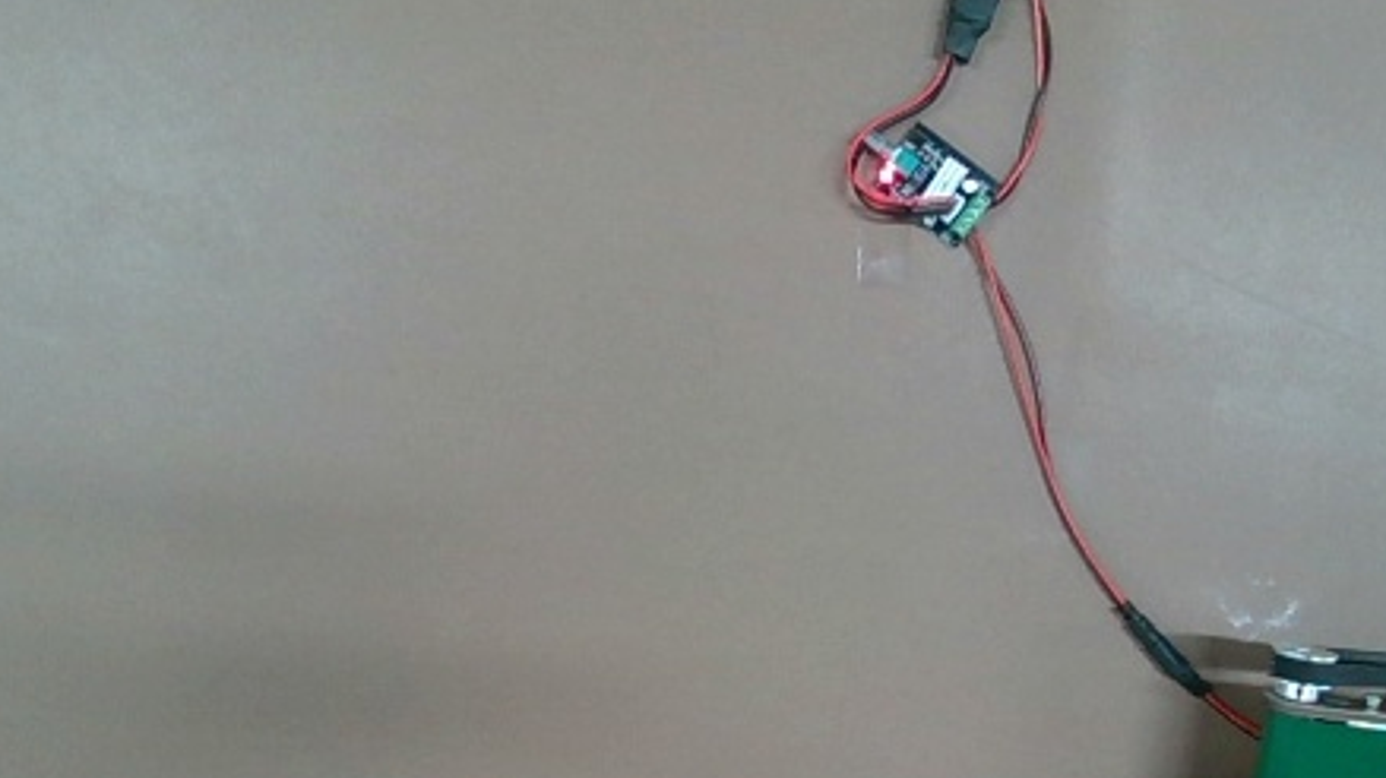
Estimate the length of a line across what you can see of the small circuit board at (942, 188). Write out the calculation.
True size ≈ 4.9 cm
Opposite edges: (896, 149), (978, 218)
Size in the image = √((978 - 896)² + (218 - 149)²) = 107 px
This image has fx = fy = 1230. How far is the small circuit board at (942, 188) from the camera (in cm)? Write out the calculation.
Distance = focal length · true size / size in the image = 1230 · 4.9 / 107 = 56.3 cm
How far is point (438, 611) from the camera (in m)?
0.590
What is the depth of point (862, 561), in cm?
58.7
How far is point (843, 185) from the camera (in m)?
0.564
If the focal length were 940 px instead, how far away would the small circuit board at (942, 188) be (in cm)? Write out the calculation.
Distance = focal length · true size / size in the image = 940 · 4.9 / 107 = 43.0 cm
